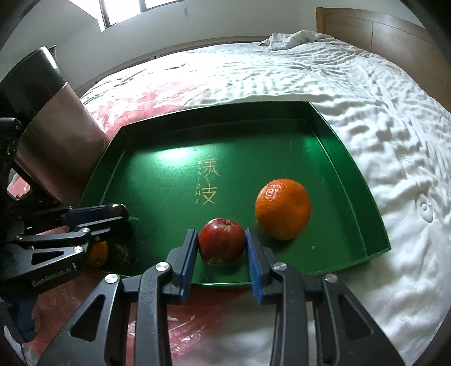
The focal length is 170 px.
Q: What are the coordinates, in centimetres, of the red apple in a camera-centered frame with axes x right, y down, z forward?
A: (0.1, 3.1, 10.4)
